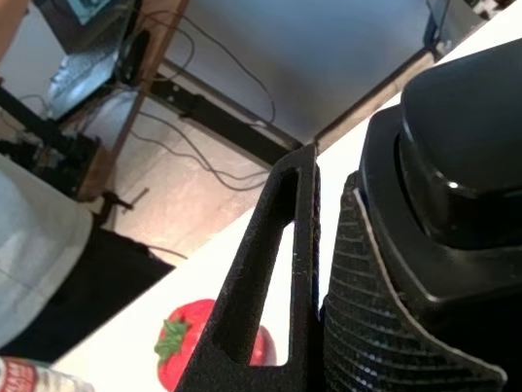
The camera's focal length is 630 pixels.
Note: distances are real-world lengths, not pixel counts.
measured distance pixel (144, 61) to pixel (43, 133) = 0.22 m
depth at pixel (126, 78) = 1.19 m
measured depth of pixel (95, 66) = 1.32 m
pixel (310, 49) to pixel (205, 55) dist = 0.31 m
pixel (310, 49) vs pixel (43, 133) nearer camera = pixel (43, 133)
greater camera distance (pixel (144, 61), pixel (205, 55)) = pixel (205, 55)
